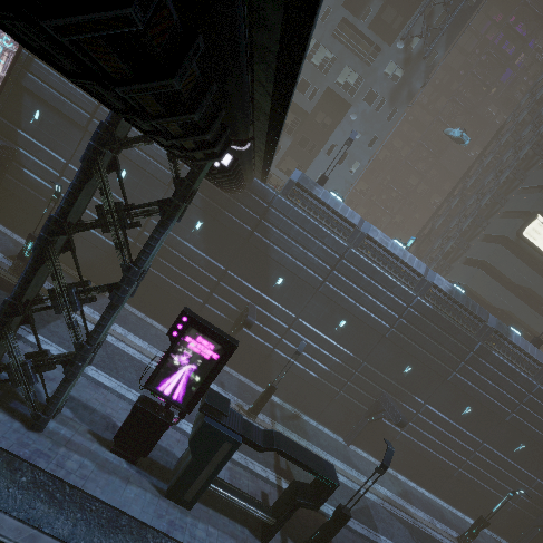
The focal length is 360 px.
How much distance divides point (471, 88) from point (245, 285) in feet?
191

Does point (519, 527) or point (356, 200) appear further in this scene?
point (356, 200)

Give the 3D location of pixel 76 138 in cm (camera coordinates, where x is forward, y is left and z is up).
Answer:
(2292, 1228, 823)

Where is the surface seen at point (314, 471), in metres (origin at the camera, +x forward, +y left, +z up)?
(12.53, -1.59, -7.35)

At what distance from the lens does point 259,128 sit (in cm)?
1088

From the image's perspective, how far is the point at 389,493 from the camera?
76.7ft

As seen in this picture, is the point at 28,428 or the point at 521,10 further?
the point at 521,10

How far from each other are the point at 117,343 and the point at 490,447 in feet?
94.0

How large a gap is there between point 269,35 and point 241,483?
1627 centimetres

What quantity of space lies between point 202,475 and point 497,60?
7245cm

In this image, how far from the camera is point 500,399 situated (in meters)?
26.7

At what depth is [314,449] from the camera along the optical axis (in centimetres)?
2233

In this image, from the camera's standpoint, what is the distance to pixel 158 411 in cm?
1249

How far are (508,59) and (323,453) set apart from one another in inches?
2624

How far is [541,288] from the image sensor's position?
37.7 metres

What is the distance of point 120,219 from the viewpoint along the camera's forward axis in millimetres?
10463

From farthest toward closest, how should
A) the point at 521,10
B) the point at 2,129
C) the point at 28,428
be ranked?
the point at 521,10 → the point at 2,129 → the point at 28,428

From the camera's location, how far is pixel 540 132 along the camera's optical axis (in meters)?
39.4

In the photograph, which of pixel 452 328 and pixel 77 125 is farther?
pixel 452 328

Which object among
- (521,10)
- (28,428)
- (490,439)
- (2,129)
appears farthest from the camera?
(521,10)

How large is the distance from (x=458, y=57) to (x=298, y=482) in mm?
68976

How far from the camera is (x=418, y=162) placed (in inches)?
2416

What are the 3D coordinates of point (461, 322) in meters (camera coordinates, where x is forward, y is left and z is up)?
(26.12, -13.76, -3.83)
